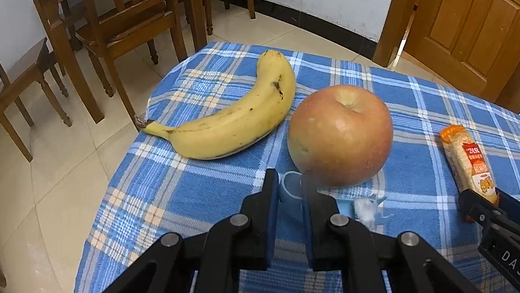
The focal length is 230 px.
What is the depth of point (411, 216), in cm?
14.4
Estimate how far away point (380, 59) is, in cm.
131.2
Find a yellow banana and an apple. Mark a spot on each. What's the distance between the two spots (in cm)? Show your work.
Yellow banana: at (230, 130), depth ≈ 15.0 cm
Apple: at (339, 137), depth ≈ 12.1 cm
Offset across the image ≈ 6.7 cm
Depth offset = 15.0 − 12.1 = 2.9 cm
Distance = √(offset across the image² + depth offset²) = √(6.7² + 2.9²) = 7.3 cm
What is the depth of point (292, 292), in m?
0.105
